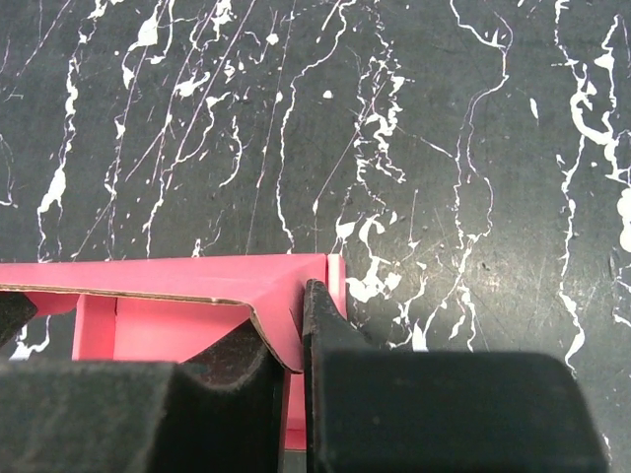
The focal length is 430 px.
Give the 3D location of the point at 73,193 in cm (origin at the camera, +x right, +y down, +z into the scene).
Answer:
(-14.0, -2.5, 24.9)

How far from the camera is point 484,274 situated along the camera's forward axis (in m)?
0.19

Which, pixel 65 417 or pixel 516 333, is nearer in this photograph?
pixel 65 417

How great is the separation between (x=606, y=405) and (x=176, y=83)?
26.7cm

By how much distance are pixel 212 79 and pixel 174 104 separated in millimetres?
27

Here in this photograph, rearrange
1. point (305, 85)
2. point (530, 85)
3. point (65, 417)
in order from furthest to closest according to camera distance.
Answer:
point (305, 85)
point (530, 85)
point (65, 417)

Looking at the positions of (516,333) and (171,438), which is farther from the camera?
(516,333)

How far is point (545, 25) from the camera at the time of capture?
8.25 inches

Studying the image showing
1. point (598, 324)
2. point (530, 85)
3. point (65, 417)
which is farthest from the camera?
point (530, 85)

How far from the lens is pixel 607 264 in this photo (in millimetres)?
185

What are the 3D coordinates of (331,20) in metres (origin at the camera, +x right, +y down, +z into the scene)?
(0.009, -0.119, 0.234)

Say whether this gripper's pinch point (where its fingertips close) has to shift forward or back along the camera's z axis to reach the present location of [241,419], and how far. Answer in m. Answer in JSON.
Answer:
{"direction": "back", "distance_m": 0.093}

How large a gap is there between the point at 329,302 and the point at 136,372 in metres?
0.09

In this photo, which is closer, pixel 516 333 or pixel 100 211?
pixel 516 333

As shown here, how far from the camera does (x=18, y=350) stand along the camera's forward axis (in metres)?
0.24

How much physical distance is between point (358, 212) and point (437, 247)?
1.64 inches

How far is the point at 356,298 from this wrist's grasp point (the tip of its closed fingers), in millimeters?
62

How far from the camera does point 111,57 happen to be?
0.856 feet

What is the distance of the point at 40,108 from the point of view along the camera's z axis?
265 mm

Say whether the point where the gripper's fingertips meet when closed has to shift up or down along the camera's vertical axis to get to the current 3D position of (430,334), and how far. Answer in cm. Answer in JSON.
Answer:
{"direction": "down", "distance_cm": 2.6}

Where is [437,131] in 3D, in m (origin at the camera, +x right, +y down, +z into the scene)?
(0.060, -0.052, 0.211)

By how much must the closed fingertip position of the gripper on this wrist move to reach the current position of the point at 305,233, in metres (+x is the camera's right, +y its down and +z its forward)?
(0.001, -0.021, 0.067)

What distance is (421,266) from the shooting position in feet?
0.66

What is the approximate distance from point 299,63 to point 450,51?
0.08m

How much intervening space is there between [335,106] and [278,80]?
1.45 inches

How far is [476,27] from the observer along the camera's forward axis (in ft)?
0.71

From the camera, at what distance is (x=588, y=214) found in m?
0.19
